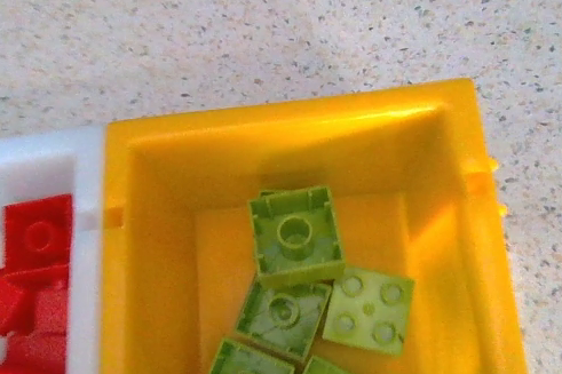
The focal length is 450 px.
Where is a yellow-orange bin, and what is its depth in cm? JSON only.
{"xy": [401, 158], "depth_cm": 16.5}
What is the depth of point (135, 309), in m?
0.141
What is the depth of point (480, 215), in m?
0.128
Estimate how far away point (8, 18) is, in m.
0.272
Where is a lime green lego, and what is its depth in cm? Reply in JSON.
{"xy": [299, 249], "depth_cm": 16.2}
